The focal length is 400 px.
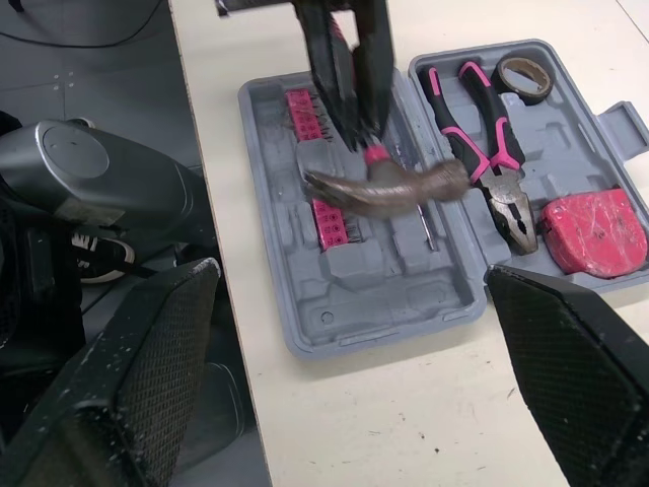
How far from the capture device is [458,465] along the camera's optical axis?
0.715 ft

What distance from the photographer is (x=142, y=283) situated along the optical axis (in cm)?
7.7

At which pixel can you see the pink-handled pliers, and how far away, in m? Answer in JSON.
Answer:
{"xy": [510, 143], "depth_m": 0.267}

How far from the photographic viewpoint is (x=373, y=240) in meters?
0.24

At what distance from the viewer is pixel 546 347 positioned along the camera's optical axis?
0.08 meters

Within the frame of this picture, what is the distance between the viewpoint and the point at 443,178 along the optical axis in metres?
0.17

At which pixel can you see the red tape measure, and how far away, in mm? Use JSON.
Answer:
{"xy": [593, 227], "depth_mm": 246}

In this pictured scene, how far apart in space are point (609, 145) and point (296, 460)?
288 mm

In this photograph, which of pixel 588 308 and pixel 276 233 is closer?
pixel 588 308

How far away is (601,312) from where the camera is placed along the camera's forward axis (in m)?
0.07

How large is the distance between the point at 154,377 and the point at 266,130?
0.24 metres

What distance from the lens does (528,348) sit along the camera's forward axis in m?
0.08

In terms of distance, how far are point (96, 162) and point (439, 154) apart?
295mm

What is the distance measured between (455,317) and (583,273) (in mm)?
90

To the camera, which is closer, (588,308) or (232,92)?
(588,308)

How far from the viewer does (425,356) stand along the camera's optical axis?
0.24m

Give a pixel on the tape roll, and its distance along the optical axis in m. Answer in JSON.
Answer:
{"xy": [521, 74], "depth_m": 0.305}

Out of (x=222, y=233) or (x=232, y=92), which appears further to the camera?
(x=232, y=92)

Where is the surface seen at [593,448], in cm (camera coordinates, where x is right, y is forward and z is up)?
(4.4, 6.4, -3.3)

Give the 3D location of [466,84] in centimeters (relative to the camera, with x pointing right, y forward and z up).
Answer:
(10.9, 29.9, 12.5)
